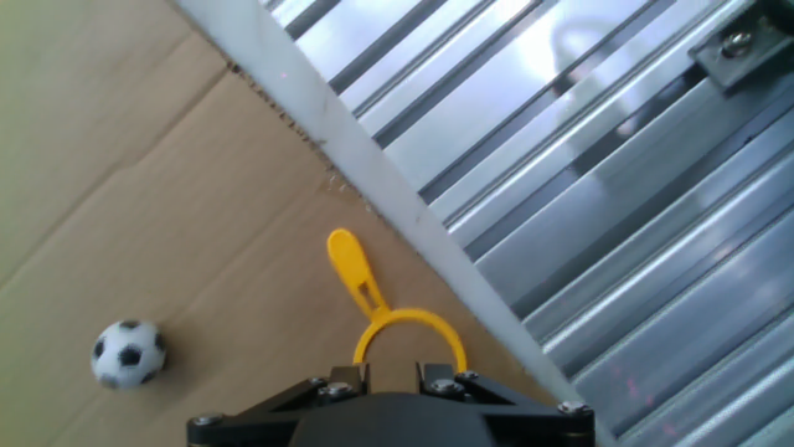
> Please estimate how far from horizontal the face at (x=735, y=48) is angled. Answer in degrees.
21
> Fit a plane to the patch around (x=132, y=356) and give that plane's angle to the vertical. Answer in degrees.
61
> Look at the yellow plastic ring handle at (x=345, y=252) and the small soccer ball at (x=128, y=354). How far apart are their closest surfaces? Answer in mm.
94
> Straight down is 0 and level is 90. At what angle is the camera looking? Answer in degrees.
6
